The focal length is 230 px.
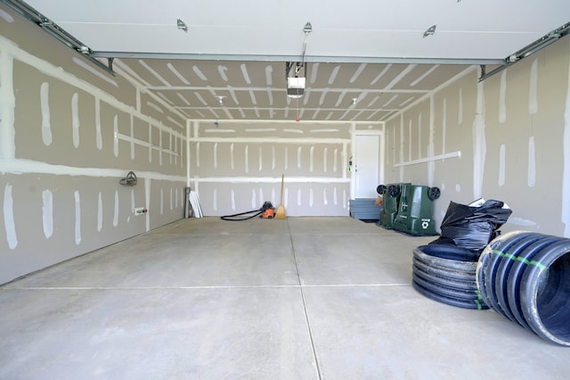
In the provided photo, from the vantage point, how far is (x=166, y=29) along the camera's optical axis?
245 cm

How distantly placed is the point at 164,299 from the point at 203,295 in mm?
315

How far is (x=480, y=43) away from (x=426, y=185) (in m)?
2.87

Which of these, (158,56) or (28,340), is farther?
(158,56)

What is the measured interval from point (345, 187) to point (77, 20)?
637 centimetres

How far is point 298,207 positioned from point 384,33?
514 cm

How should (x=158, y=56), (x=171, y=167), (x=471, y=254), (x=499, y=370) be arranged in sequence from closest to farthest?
(x=499, y=370) < (x=471, y=254) < (x=158, y=56) < (x=171, y=167)

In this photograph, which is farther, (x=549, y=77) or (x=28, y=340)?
(x=549, y=77)

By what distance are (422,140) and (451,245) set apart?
11.3 ft

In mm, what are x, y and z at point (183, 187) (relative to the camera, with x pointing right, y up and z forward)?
(-2875, 63, 6570)

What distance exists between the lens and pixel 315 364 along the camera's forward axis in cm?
126

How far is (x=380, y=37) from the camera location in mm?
2588

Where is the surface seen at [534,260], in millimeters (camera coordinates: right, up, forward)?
(1481, -420, 1382)

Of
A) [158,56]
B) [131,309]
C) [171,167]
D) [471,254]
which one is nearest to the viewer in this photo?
[131,309]

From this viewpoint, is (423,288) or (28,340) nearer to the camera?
(28,340)

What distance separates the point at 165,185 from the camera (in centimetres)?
541

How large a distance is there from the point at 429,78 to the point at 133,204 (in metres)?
5.64

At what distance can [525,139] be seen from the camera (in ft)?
9.54

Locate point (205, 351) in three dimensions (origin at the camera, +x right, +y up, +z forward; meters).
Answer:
(-0.46, -0.94, 1.35)

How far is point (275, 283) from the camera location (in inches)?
90.4

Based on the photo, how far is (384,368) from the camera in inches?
48.6

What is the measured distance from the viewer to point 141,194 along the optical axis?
4.39 meters

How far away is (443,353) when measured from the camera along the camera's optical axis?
1.35 metres
